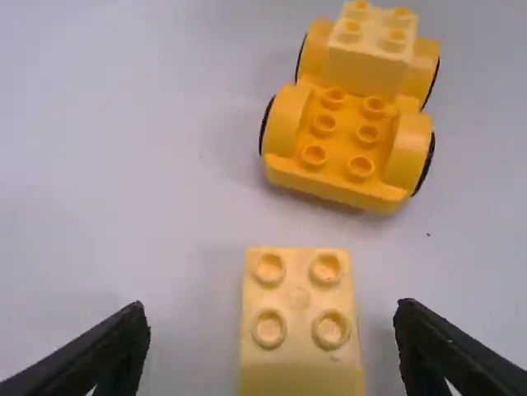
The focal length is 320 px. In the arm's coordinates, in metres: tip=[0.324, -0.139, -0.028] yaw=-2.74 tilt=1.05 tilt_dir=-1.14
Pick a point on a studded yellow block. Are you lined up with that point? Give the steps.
Studded yellow block: at (298, 364)
Spot straight below the gripper: (272, 318)
Gap right in the picture ≈ 0.006 m
Gap up in the picture ≈ -0.014 m
Picture right, in the arm's axes = (cos(yaw), sin(yaw)) = (cos(-2.74), sin(-2.74)) = (-0.920, -0.391)
Picture up, in the arm's axes = (-sin(yaw), cos(yaw)) = (0.391, -0.920)
Move = gap right × picture right + gap up × picture up = 0.006 × (-0.920, -0.391) + (-0.014) × (0.391, -0.920) = (-0.011, 0.011) m
Goal = tip + move = (0.324, -0.139) + (-0.011, 0.011) = (0.313, -0.128) m
Distance to move = √((-0.011)² + 0.011²) = 0.016 m
Lined up (within 0.02 m)? 0.016 < 0.02, so yes
